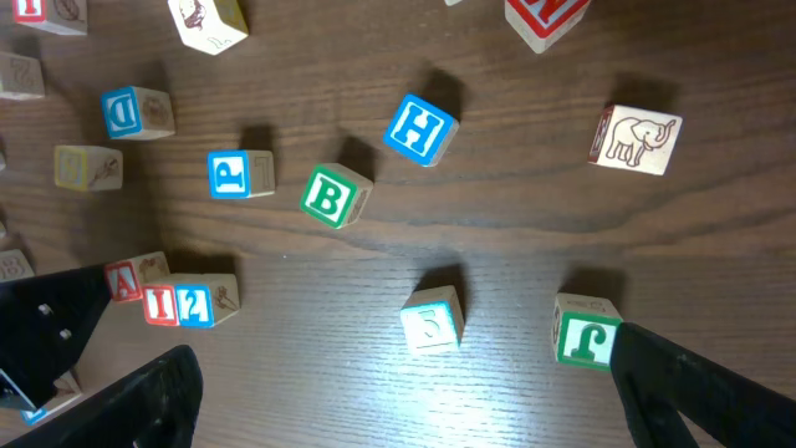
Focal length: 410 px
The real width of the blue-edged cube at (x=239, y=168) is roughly 4.1 centimetres.
